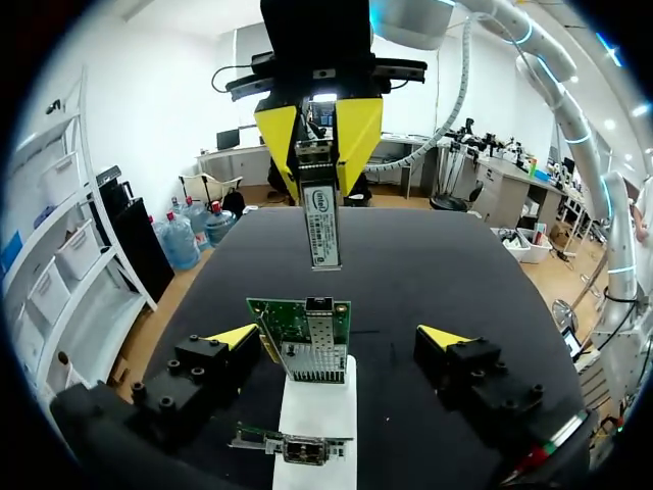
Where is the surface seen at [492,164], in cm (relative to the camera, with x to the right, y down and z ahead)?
(138.8, -75.7, 143.6)

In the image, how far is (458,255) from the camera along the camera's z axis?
39.5cm

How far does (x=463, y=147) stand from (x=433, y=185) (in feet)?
2.396

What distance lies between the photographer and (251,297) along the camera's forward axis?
12.42 inches

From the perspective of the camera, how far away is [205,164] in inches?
88.99

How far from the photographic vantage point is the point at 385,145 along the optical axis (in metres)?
2.455

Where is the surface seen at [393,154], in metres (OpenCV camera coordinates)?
(0.728, -1.222, 2.508)

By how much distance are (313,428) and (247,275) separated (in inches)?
10.84

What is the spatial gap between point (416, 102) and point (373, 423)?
9.917 ft

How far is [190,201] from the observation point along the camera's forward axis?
1.563 m

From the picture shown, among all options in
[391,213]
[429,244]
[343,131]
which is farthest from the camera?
[391,213]

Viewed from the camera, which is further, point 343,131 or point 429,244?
point 429,244

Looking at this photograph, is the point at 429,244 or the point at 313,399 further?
the point at 429,244

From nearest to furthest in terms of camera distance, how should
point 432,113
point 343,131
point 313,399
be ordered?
point 343,131, point 313,399, point 432,113

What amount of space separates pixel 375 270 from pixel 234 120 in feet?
10.303

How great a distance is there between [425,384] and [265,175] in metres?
3.153

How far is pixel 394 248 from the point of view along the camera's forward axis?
41.8 cm

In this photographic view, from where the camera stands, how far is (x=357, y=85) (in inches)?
4.22

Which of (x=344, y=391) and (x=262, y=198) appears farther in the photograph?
(x=262, y=198)

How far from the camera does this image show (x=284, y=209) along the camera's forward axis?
0.568m

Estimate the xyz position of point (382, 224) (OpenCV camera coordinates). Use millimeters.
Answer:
(107, -60, 498)

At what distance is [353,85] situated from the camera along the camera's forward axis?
10.8cm

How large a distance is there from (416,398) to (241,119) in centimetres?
329.9
